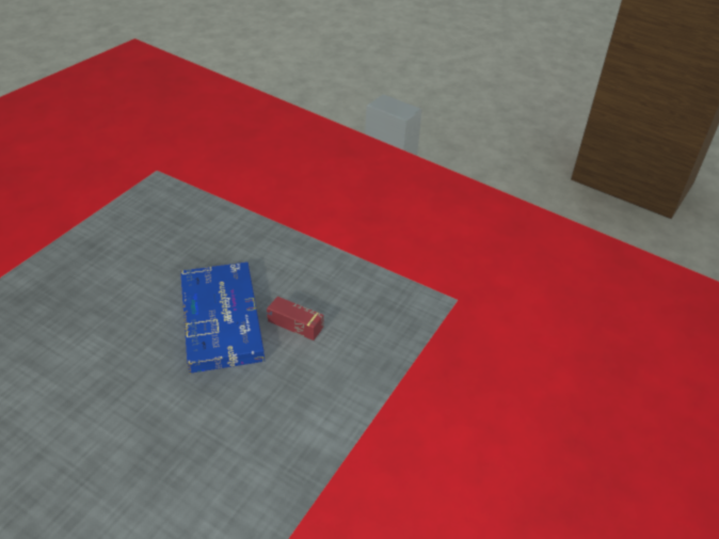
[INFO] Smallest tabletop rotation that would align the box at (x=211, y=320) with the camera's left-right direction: 77°
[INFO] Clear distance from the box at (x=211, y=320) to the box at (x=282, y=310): 0.9 centimeters
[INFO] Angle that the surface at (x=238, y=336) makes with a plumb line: 90°
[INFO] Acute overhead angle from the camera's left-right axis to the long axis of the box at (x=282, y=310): 27°
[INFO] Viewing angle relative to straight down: 47°
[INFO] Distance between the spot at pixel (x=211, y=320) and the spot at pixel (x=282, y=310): 6.5 centimeters
